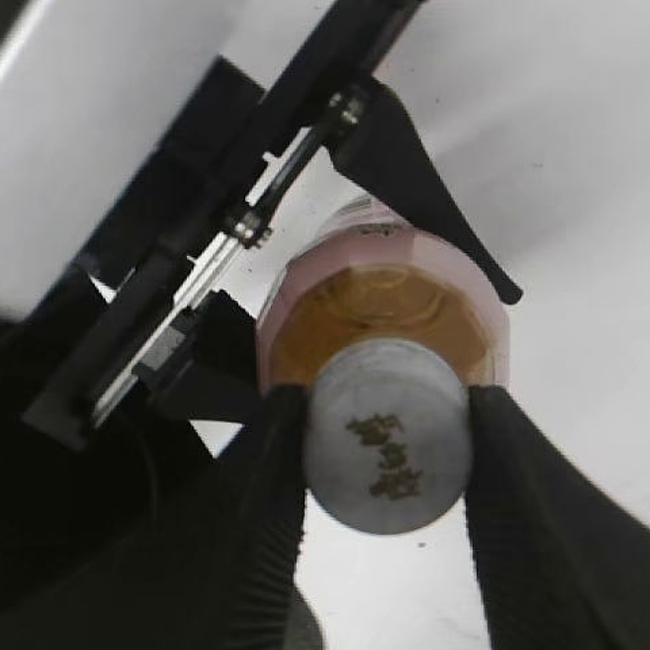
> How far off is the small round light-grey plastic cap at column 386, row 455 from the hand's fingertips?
Roughly 11 millimetres
